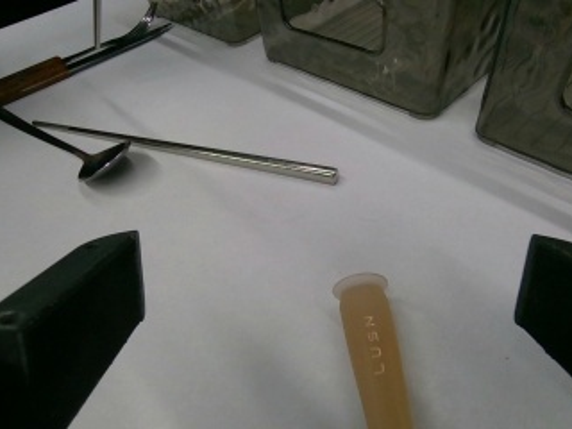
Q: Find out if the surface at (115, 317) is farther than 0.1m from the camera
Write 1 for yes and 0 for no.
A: 0
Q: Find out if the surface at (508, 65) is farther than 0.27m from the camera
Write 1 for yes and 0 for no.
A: 0
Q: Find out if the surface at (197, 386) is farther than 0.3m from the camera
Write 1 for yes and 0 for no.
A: 0
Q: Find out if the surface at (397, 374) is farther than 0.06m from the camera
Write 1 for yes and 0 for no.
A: 1
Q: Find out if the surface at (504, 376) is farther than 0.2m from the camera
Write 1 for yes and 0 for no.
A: 0
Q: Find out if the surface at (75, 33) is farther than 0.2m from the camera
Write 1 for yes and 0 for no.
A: 1
